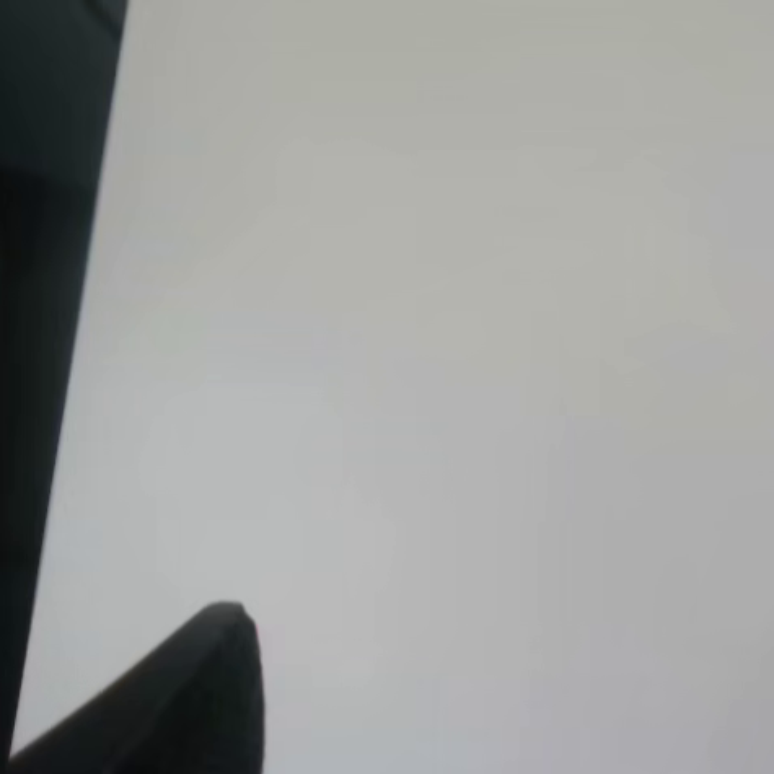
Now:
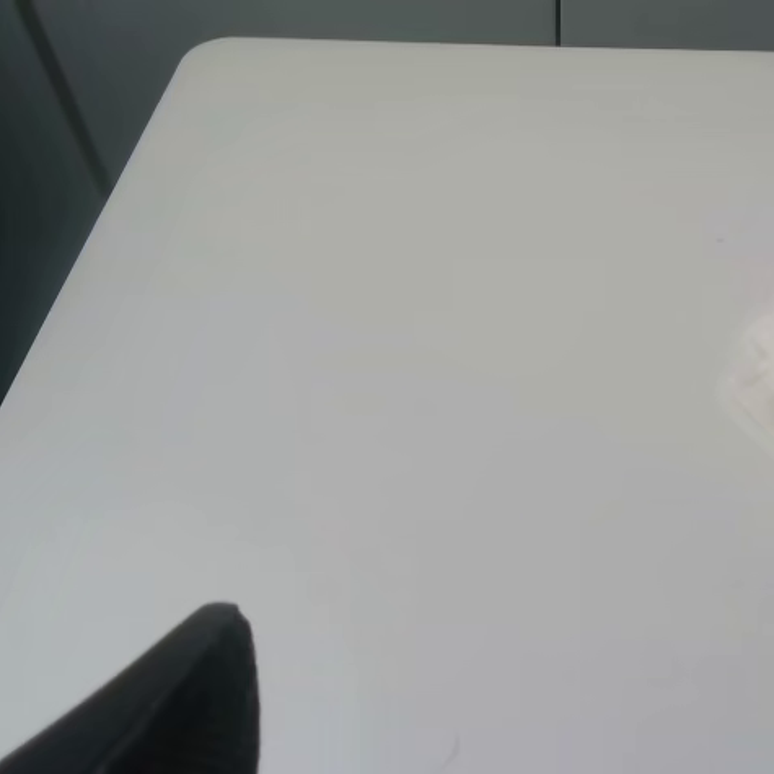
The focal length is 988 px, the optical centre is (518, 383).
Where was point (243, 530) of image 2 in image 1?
[340, 688]
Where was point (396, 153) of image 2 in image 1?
[442, 116]
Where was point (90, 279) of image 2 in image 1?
[120, 348]
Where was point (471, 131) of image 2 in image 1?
[531, 66]
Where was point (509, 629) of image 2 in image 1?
out of view
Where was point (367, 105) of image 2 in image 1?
[396, 31]
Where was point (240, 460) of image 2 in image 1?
[323, 596]
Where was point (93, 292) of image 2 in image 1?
[127, 368]
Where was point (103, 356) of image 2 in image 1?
[155, 460]
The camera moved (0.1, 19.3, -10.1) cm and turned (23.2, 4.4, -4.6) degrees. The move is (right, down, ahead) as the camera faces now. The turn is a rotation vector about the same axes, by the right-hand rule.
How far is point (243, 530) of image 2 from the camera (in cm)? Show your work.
Same point in image 1: (340, 688)
Lens distortion: small
Without the rotation = (340, 688) rotated by (-23.2, -4.4, 4.6) degrees = (154, 1210)
Parallax in y = 1210 - 530 = 680 px
Pixels from centre = 1210 - 383 = 827 px
Depth = (focal length × move down - pixels from centre × move ahead) / parallax = (988 × 19.3 - 827 × (-10.1)) / 680 = (19068.4 - (-8352.7)) / 680 = 27421.1 / 680 = 40.3 cm
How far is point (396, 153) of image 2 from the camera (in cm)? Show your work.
Same point in image 1: (442, 116)
Lens distortion: small
Without the rotation = (442, 116) rotated by (-23.2, -4.4, 4.6) degrees = (372, 514)
Parallax in y = 514 - 153 = 361 px
Pixels from centre = 514 - 383 = 131 px
Depth = (focal length × move down - pixels from centre × move ahead) / parallax = (988 × 19.3 - 131 × (-10.1)) / 361 = (19068.4 - (-1323.1)) / 361 = 20391.5 / 361 = 56.5 cm
